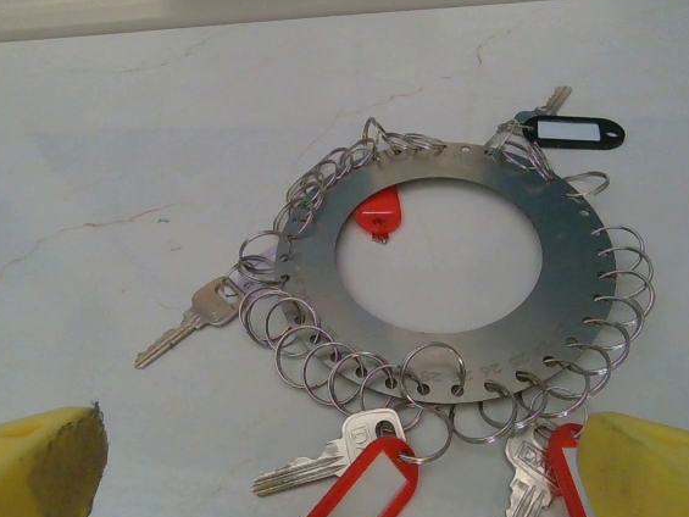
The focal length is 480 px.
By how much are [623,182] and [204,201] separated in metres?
0.20

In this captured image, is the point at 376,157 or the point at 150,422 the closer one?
the point at 150,422

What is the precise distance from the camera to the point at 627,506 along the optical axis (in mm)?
80

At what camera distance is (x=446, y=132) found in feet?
0.86

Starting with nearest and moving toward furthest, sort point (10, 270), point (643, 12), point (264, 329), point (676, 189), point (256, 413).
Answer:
point (256, 413) → point (264, 329) → point (676, 189) → point (10, 270) → point (643, 12)

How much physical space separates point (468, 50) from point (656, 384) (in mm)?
235

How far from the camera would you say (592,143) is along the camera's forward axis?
239mm

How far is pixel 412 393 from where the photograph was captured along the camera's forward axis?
167 millimetres

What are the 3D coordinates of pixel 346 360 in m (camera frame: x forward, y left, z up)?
(0.178, -0.001, -0.038)

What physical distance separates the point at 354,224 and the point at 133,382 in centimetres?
11.6

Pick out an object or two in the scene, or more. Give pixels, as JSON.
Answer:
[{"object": "keyring", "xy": [562, 256]}]

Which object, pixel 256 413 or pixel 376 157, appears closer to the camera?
pixel 256 413

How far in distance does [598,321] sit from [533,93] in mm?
155

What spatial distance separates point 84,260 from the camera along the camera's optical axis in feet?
0.77

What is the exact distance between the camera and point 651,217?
0.21m

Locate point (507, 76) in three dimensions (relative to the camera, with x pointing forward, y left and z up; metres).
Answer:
(0.289, -0.098, 0.109)

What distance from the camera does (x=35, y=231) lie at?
25.4 cm

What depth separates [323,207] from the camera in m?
0.23
